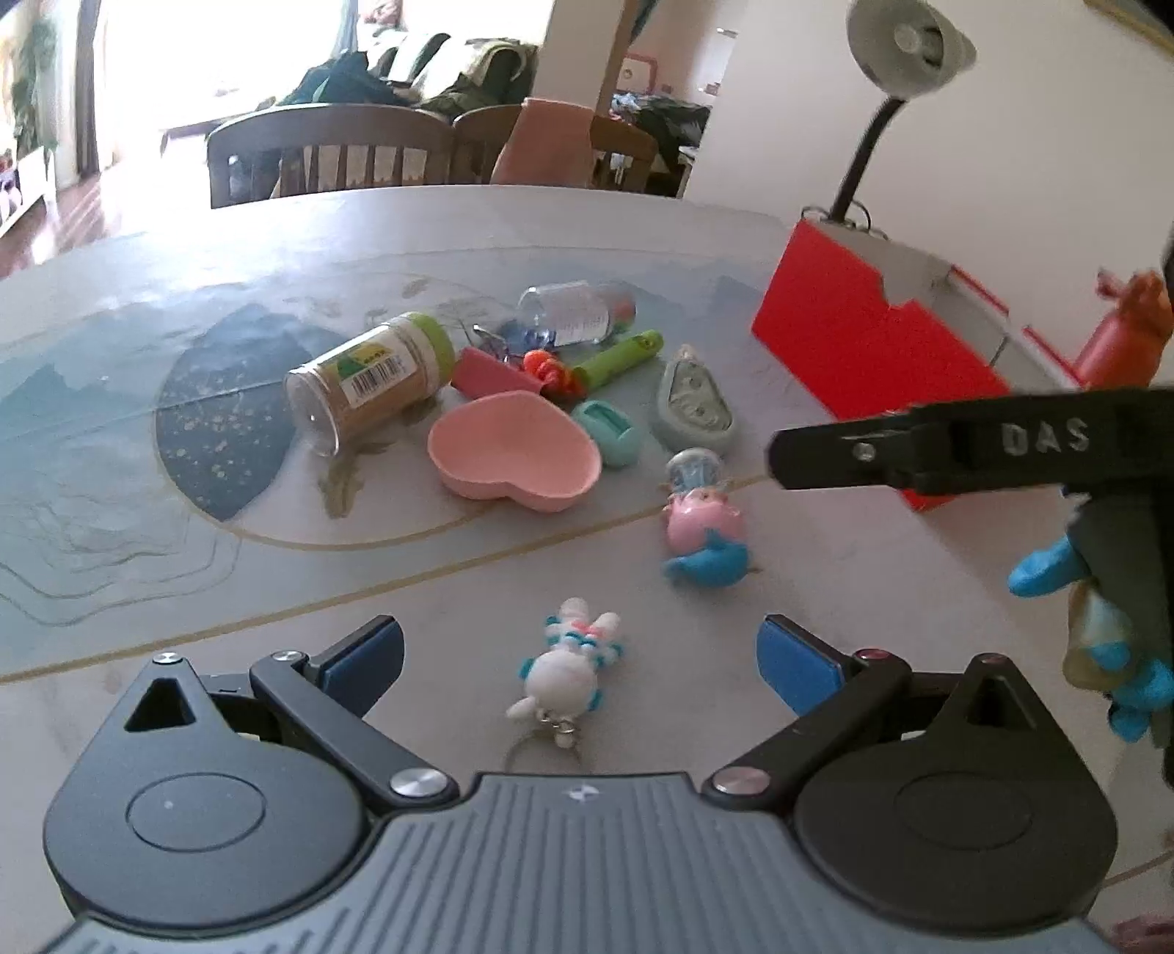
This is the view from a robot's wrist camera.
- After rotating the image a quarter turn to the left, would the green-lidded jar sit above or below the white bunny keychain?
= below
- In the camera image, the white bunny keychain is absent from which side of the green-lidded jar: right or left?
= left
